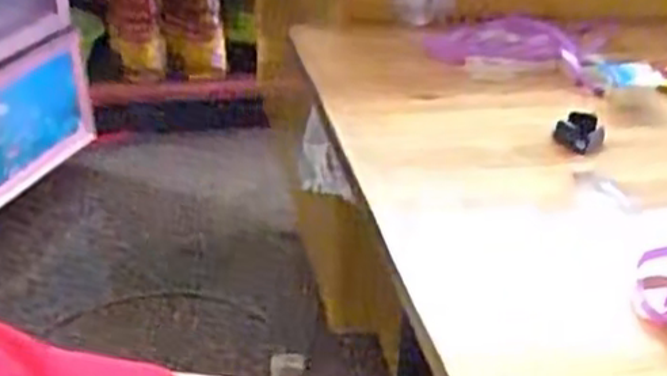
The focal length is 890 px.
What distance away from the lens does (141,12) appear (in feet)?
8.075

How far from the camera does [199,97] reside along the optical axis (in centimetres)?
223.6

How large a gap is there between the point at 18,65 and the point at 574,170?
4.923 feet

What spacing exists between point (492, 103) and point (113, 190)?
1.533m

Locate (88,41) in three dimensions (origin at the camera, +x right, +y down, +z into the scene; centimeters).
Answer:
(-70.1, -42.0, 268.7)

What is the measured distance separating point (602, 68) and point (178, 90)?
157.7 cm

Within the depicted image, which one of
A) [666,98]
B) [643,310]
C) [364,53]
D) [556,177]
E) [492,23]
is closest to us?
[643,310]

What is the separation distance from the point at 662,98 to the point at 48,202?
166.2 centimetres

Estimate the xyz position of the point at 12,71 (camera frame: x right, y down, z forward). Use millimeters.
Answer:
(-636, -230, 1870)

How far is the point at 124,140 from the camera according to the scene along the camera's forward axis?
7.331ft

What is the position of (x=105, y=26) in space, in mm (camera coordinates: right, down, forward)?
(-626, -444, 2570)

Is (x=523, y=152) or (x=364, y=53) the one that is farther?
(x=364, y=53)

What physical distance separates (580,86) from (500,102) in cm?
7.7

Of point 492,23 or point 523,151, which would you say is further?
point 492,23

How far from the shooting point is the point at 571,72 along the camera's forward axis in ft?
2.559

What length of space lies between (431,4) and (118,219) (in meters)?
1.391

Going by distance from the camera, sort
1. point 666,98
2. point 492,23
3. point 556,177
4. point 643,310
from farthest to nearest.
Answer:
point 492,23 > point 666,98 > point 556,177 > point 643,310

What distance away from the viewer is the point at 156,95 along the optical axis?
7.418ft

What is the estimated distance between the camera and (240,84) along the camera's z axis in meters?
2.271

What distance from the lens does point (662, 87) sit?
2.433ft

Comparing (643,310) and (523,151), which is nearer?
(643,310)

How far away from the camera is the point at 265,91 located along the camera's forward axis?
225.2 centimetres

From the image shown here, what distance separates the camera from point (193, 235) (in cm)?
211.1
